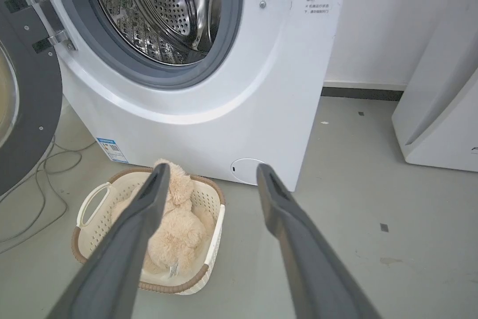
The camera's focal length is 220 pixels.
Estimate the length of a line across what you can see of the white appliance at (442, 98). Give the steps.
Actual span ≈ 38.2 cm
Endpoints: (442, 17), (442, 167)
Span in the image = 167 - 17 = 150 px
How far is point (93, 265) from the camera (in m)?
0.061
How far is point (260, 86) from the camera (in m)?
0.382
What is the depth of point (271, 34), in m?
0.332
